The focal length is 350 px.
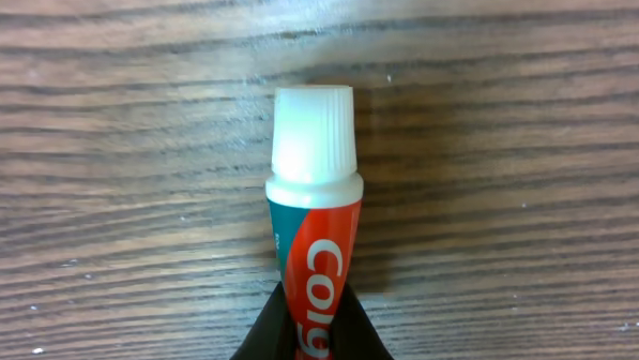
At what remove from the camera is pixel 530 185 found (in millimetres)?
92

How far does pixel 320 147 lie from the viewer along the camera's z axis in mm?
68

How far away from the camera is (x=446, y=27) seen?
0.271 ft

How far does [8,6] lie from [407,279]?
128mm

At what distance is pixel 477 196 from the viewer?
9.3cm

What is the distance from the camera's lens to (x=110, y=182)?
0.097 m

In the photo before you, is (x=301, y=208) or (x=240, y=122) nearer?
(x=301, y=208)

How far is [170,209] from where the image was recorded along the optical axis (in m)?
0.098

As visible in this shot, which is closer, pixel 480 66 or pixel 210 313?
pixel 480 66

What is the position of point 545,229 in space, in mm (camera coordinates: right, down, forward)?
(61, 13, 95)

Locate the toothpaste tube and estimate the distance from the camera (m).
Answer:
(314, 226), 0.068 m

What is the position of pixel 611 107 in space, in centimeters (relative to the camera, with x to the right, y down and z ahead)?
(7.2, -1.8, 8.6)

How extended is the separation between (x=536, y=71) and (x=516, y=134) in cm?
1.6

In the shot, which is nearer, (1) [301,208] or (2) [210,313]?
(1) [301,208]

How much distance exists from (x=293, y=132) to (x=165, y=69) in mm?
44

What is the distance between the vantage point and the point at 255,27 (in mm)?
84

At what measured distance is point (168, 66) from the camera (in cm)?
8.8

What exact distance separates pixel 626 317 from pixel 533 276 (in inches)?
1.18
